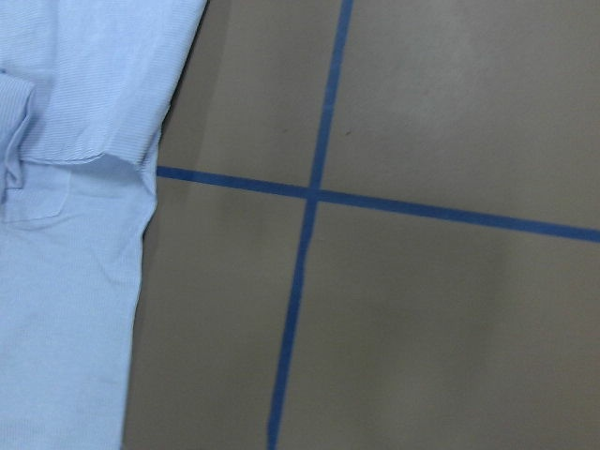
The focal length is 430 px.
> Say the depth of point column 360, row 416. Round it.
0.34 meters
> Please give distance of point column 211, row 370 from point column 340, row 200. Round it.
0.18 meters
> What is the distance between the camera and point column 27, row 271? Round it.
0.38 meters
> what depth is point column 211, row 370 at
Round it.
0.36 meters
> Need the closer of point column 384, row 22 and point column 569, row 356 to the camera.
Point column 569, row 356
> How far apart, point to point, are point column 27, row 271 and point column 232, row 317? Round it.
0.19 meters
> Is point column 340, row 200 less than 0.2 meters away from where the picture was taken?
No
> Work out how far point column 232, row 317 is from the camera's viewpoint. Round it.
0.36 meters
